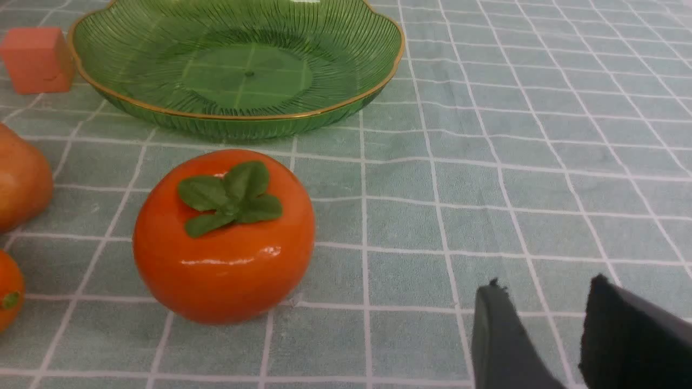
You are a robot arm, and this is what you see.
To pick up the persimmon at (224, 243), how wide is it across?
The persimmon at (224, 243) is roughly 81 mm across.

